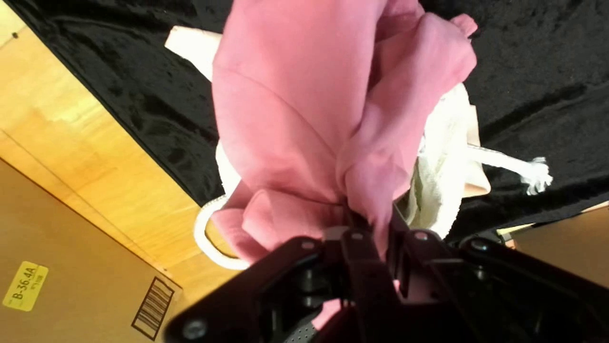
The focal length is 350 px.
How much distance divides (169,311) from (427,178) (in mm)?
397

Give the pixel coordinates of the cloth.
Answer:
(295,95)

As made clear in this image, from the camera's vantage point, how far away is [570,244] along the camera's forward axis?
786mm

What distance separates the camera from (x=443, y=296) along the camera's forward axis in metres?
0.10

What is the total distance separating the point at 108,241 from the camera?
46.1 centimetres

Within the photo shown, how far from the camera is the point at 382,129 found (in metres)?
0.15

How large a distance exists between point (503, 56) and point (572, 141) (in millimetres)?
130

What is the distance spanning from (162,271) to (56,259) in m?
0.14

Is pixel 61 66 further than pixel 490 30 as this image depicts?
Yes

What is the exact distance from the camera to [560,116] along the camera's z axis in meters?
0.35

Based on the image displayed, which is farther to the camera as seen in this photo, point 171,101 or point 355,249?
point 171,101

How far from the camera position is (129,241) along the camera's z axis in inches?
18.61

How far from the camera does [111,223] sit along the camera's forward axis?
0.46 m

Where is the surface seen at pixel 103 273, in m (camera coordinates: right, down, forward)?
(-0.250, 0.124, 0.433)

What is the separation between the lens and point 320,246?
124 millimetres

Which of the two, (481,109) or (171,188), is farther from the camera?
(171,188)

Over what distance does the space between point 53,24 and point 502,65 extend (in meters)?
0.41

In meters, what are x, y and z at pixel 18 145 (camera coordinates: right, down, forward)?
(-0.325, -0.032, 0.396)
